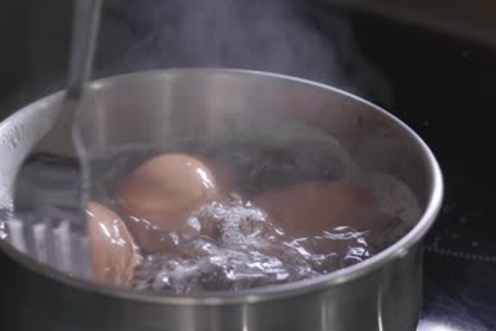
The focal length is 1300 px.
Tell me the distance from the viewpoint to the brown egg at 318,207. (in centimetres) That's 61 centimetres.
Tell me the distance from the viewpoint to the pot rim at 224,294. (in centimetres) That's 46 centimetres.
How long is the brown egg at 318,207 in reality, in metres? I'd say 0.05 metres.
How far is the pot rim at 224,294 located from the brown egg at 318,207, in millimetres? 160 millimetres or so.
